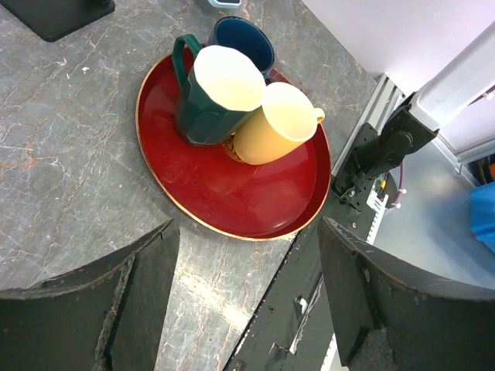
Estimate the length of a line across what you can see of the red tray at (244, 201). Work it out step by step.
Real span ≈ 28.2 cm
Edges: (136, 116), (323, 203)
Apparent span = sqrt((323 - 136)^2 + (203 - 116)^2) = 206 px
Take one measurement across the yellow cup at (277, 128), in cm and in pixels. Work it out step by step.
Real span ≈ 11.3 cm
Edges: (253, 164), (302, 92)
Apparent span = sqrt((302 - 253)^2 + (164 - 92)^2) = 87 px
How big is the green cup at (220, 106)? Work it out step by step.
Real span ≈ 10.6 cm
Edges: (217, 46), (222, 140)
Apparent span = sqrt((222 - 217)^2 + (140 - 46)^2) = 94 px
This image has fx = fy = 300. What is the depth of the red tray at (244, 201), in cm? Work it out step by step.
Depth = focal length * real span / apparent span = 300 * 28.2 / 206 = 41.1 cm
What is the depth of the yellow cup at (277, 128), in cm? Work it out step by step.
Depth = focal length * real span / apparent span = 300 * 11.3 / 87 = 39.0 cm
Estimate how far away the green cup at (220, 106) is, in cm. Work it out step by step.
Depth = focal length * real span / apparent span = 300 * 10.6 / 94 = 33.8 cm
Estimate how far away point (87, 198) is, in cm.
32.1
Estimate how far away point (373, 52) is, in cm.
70.5
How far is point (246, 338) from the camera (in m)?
0.353
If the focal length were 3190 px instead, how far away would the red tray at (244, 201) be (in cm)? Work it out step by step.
Depth = focal length * real span / apparent span = 3190 * 28.2 / 206 = 436.7 cm
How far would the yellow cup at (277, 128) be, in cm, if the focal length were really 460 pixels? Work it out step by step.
Depth = focal length * real span / apparent span = 460 * 11.3 / 87 = 59.7 cm
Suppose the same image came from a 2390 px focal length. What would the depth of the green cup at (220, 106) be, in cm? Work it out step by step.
Depth = focal length * real span / apparent span = 2390 * 10.6 / 94 = 269.5 cm
